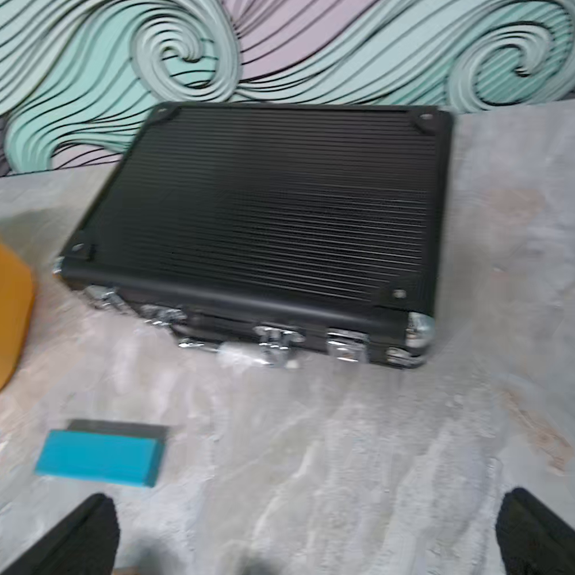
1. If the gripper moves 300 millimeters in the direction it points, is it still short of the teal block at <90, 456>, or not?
No
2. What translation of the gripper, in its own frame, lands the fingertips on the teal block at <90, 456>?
Left by 148 millimeters / down by 134 millimeters / forward by 135 millimeters
